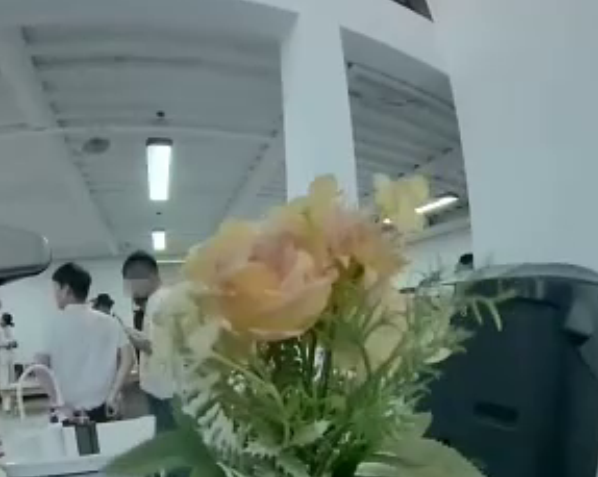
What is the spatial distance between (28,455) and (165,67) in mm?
2302

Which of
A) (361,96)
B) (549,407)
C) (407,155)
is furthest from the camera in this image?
(407,155)

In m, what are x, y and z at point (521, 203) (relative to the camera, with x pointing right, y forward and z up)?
(1.076, 1.436, 0.235)

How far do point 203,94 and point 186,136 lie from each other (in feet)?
1.954

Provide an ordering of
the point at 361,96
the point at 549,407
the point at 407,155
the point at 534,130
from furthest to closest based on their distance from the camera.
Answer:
the point at 407,155 > the point at 361,96 > the point at 534,130 > the point at 549,407

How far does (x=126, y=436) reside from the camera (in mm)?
1001

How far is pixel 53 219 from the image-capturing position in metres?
4.037

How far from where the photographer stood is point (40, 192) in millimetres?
3234

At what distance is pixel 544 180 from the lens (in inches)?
52.92

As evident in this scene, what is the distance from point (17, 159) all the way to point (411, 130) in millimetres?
3655

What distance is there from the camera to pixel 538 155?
1379 mm

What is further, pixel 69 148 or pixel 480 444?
pixel 69 148

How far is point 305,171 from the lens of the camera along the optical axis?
1349 mm

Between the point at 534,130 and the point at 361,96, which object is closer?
the point at 534,130

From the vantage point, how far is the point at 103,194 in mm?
3717

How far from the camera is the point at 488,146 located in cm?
163.9

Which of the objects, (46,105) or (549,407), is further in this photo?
(46,105)

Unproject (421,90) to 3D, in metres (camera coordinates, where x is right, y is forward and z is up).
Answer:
(0.784, 2.069, 0.999)

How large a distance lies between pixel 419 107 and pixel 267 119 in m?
1.254

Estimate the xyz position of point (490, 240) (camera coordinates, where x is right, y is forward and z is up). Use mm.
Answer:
(997, 1566, 39)

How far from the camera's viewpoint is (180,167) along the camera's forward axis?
345.1 centimetres

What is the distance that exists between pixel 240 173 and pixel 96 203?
197.5 centimetres

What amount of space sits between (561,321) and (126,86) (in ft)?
8.794
